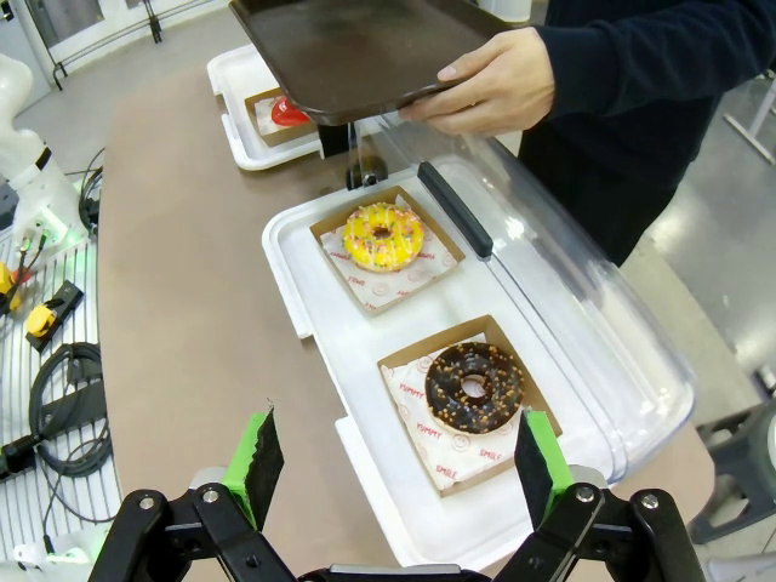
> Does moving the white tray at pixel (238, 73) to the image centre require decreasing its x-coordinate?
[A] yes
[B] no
B
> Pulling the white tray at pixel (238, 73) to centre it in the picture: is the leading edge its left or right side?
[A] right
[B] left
A
